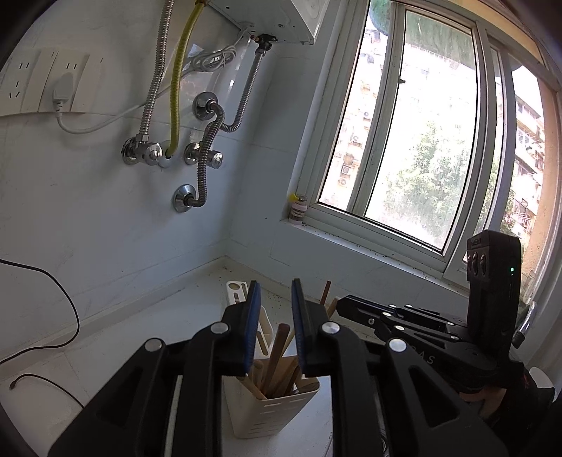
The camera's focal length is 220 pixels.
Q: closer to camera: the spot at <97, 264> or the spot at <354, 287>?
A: spot at <97, 264>
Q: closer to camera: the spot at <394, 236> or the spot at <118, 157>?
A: spot at <118, 157>
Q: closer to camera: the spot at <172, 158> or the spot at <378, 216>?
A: spot at <172, 158>
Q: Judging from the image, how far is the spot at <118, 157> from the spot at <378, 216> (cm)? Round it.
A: 67
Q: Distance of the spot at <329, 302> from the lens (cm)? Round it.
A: 59
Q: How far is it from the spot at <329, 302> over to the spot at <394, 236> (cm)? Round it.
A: 27
